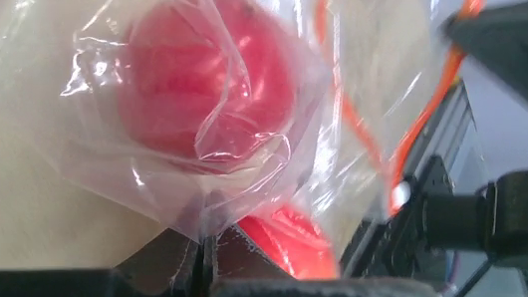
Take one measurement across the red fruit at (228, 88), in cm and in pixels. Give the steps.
Real size: about 9.7 cm
Endpoints: (125, 37), (289, 119)
Size in the image = sqrt((289 - 125)^2 + (119 - 37)^2) = 183 px
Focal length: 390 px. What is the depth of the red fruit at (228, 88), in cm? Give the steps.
Distance = focal length * real size / size in the image = 390 * 9.7 / 183 = 20.7 cm
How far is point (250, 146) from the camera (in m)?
0.191
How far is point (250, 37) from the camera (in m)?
0.208
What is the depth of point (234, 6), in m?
0.211
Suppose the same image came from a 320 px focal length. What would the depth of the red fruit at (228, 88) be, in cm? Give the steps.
Distance = focal length * real size / size in the image = 320 * 9.7 / 183 = 17.0 cm
